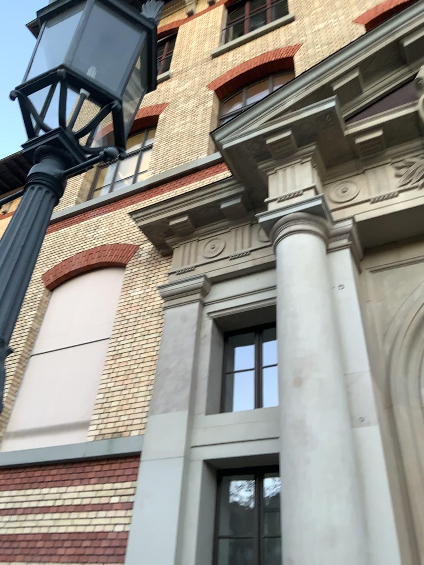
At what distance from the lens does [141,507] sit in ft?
15.1

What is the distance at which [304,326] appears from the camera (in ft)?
13.8

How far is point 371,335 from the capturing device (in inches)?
190

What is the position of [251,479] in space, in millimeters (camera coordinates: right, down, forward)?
(409, 2037, 4746)

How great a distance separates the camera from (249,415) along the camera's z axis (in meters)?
4.84

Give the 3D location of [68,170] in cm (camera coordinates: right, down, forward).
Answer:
(-51, -38, 168)

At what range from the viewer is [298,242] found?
193 inches

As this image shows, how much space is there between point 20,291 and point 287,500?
2818 mm

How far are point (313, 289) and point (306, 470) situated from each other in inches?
66.8

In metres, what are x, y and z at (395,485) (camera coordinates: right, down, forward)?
(1.51, 1.71, 3.86)

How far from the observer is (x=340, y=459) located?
3.50 meters

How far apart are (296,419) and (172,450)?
174 cm

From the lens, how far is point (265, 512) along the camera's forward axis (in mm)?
4590

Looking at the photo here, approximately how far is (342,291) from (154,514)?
2.83 metres

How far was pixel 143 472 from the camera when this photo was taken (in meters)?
4.79

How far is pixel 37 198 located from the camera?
5.01 feet
